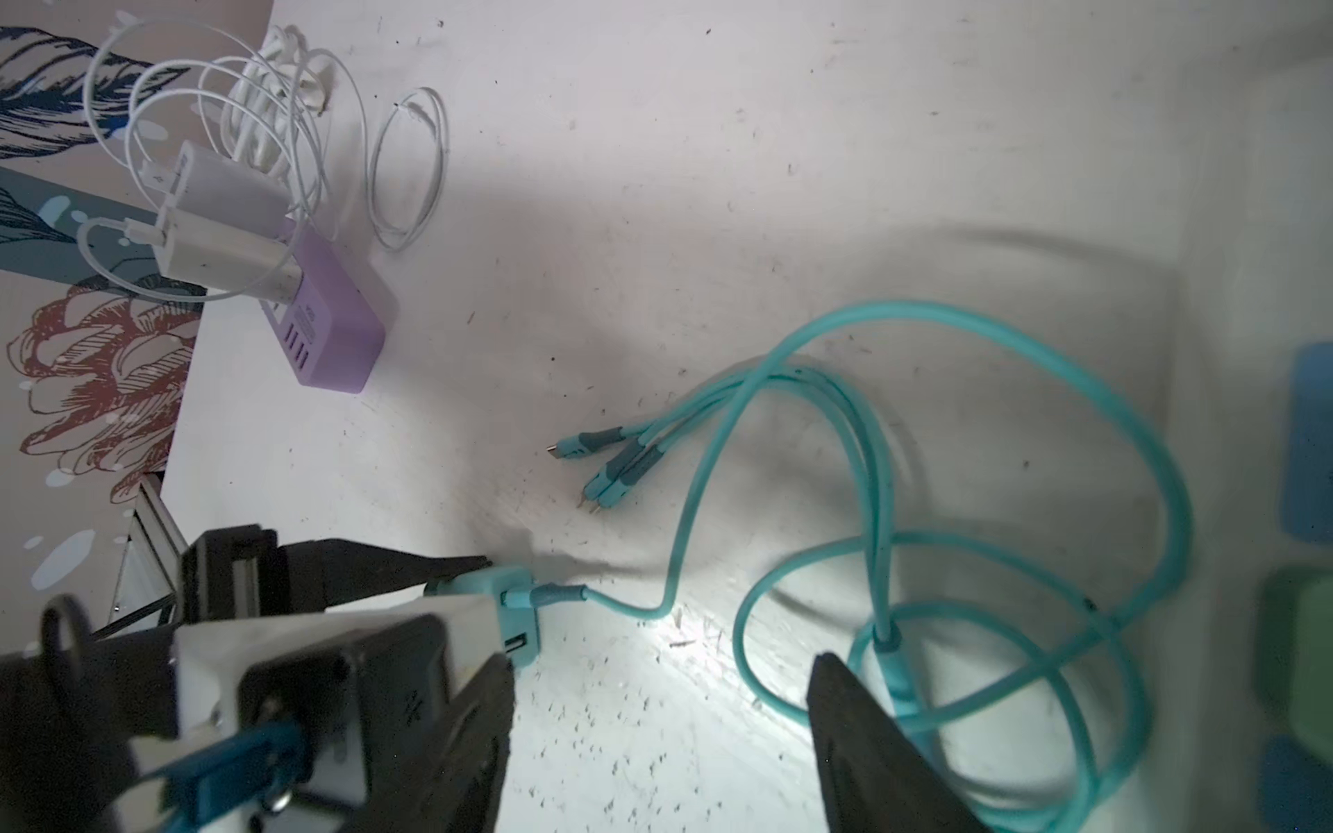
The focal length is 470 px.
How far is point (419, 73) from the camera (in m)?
0.307
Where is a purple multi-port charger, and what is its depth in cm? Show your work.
Position in the image: (332, 332)
Edge pixels: (279, 341), (360, 291)
Size in pixels = √((360 - 279)² + (341 - 291)²) = 95 px
Real size ≈ 5.9 cm
Depth = focal length · real size / size in pixels = 470 · 5.9 / 95 = 29.2 cm
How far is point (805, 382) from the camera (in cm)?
15.7
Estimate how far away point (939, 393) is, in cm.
13.9
